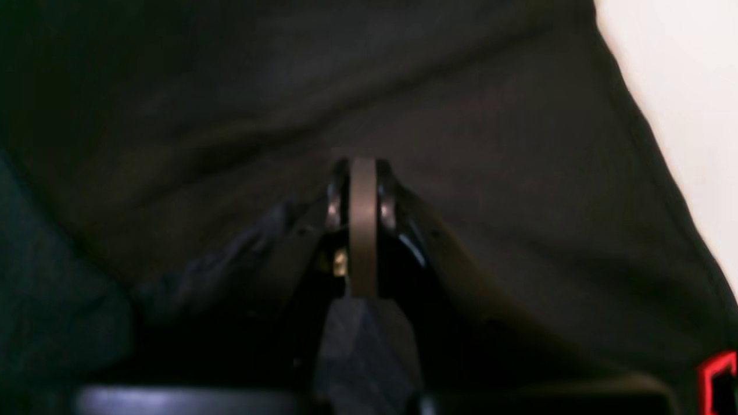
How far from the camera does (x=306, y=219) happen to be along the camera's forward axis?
0.088 metres

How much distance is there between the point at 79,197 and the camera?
184 mm

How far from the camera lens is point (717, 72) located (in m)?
0.188

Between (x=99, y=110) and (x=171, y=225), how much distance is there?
0.082 metres

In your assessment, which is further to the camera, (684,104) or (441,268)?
(684,104)

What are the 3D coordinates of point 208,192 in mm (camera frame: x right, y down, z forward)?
(-92, -9, 183)

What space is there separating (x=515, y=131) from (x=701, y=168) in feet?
0.372

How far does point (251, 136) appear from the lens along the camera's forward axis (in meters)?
0.185

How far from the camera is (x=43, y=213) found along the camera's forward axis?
183mm

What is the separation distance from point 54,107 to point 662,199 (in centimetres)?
36.1

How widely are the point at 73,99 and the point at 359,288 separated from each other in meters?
0.214

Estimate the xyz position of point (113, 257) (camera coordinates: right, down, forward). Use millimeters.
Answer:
(-146, 29, 181)

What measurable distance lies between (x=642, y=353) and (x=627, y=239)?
65 mm

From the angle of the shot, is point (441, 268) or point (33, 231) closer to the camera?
point (441, 268)

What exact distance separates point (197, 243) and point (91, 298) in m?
0.066

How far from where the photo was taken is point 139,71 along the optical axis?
187mm

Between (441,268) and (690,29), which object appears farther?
(690,29)

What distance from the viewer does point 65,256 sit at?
18.1cm

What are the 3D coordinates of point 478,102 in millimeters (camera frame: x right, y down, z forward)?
(64, -61, 186)

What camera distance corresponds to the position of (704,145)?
18.6cm

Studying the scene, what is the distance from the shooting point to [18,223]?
0.601 ft
